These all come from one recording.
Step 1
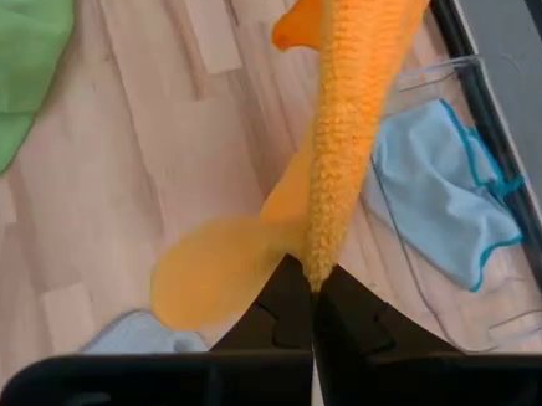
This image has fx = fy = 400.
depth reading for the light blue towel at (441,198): 427mm
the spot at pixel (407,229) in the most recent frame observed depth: 450mm
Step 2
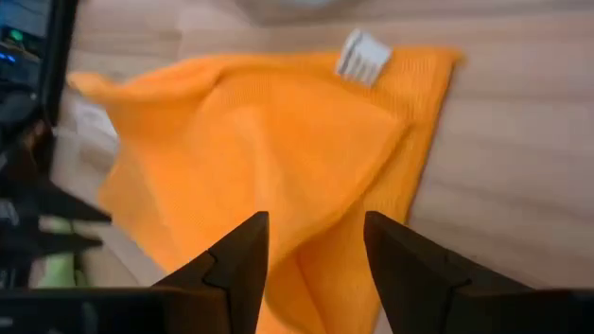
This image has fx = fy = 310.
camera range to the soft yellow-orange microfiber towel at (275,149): 175mm
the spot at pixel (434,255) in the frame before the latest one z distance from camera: 449mm
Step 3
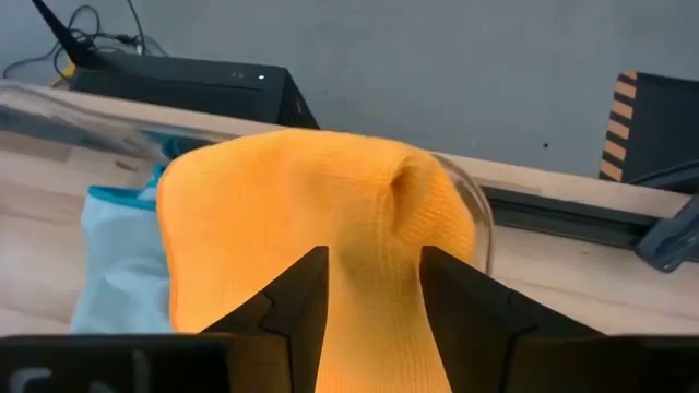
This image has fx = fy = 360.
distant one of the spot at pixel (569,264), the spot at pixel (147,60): the spot at pixel (147,60)
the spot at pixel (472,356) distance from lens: 74mm
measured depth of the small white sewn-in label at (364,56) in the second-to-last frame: 152mm
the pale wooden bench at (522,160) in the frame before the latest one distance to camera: 119mm
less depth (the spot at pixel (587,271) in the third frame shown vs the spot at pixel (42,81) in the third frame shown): the spot at pixel (587,271) in the third frame shown
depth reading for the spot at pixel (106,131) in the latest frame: 267mm
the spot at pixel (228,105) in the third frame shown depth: 657mm
